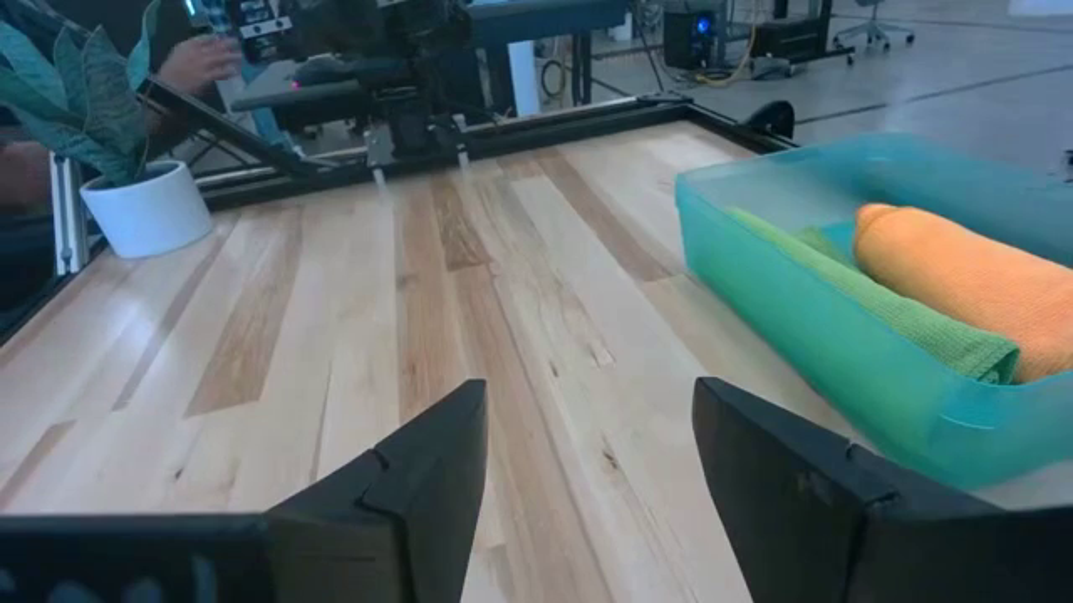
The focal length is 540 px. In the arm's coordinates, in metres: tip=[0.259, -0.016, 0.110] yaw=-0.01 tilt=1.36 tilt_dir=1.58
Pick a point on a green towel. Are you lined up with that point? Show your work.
Green towel: at (978, 352)
Going straight down, the gripper lands: below the image
Gap right in the image ≈ 0.169 m
Gap up in the image ≈ 0.100 m
Image right, in the arm's axes = (cos(yaw), sin(yaw)) = (cos(-0.01), sin(-0.01)) = (1.000, -0.010)
Image up, in the arm's axes = (-sin(yaw), cos(yaw)) = (0.010, 1.000)
Move = gap right * image right + gap up * image up = 0.169 * (1.000, -0.010) + 0.100 * (0.010, 1.000) = (0.170, 0.098) m
New position = tip + move = (0.259, -0.016) + (0.170, 0.098) = (0.429, 0.082) m
Distance to move = sqrt(0.170^2 + 0.098^2) = 0.196 m
Lined up (within 0.02 m)? 0.196 >= 0.02, so no
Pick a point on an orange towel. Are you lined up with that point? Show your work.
Orange towel: at (996, 287)
Going straight down, the gripper lands: below the image
Gap right in the image ≈ 0.220 m
Gap up in the image ≈ 0.159 m
Image right, in the arm's axes = (cos(yaw), sin(yaw)) = (cos(-0.01), sin(-0.01)) = (1.000, -0.010)
Image up, in the arm's axes = (-sin(yaw), cos(yaw)) = (0.010, 1.000)
Move = gap right * image right + gap up * image up = 0.220 * (1.000, -0.010) + 0.159 * (0.010, 1.000) = (0.222, 0.157) m
New position = tip + move = (0.259, -0.016) + (0.222, 0.157) = (0.481, 0.141) m
Distance to move = sqrt(0.222^2 + 0.157^2) = 0.272 m
Lined up (within 0.02 m)? 0.272 >= 0.02, so no
